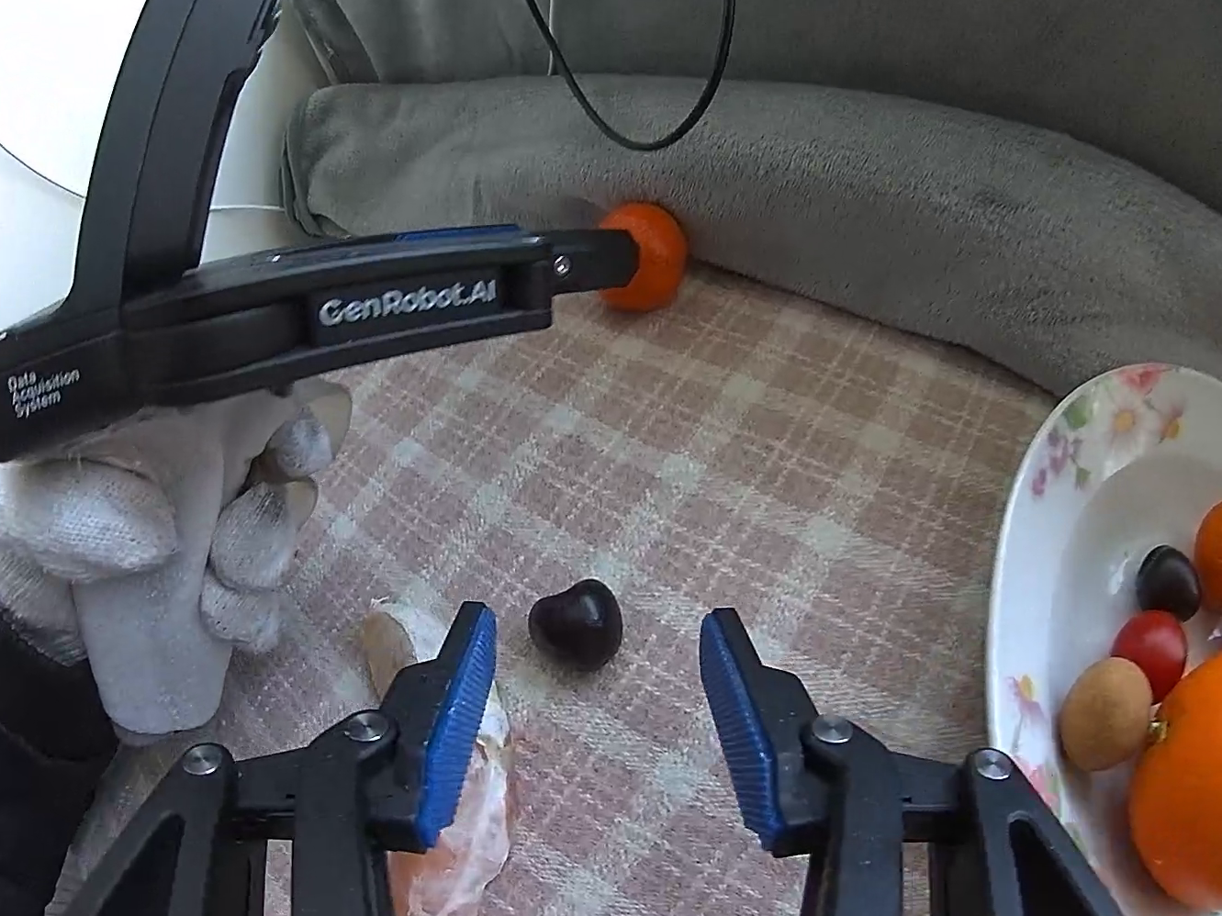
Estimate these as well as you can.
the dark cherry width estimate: 2.4 centimeters
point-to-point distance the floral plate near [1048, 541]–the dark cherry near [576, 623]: 12.4 centimeters
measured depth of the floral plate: 10.6 centimeters
